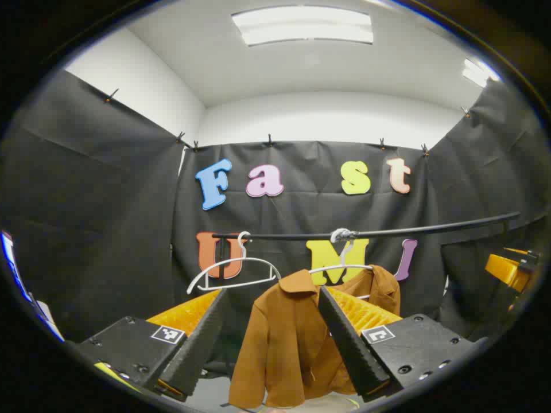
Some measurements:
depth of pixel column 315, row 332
11.3 in.

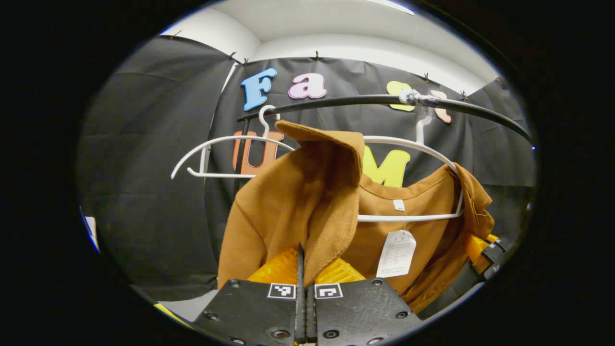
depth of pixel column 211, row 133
31.4 in.

